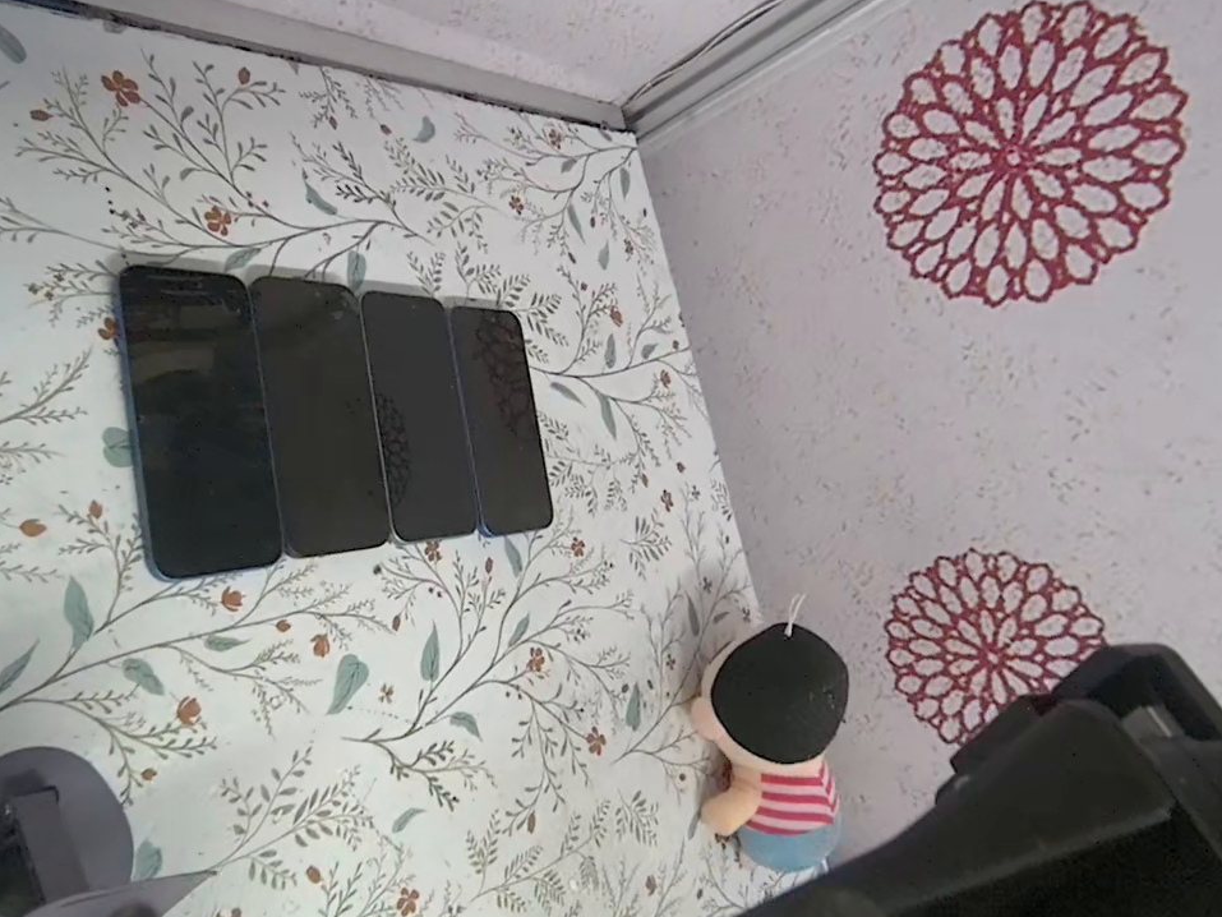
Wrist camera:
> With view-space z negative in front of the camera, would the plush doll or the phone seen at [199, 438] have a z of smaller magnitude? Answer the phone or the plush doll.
the phone
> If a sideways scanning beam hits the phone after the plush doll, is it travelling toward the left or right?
left
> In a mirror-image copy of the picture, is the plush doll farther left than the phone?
yes
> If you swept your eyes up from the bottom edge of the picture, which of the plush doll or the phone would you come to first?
the plush doll
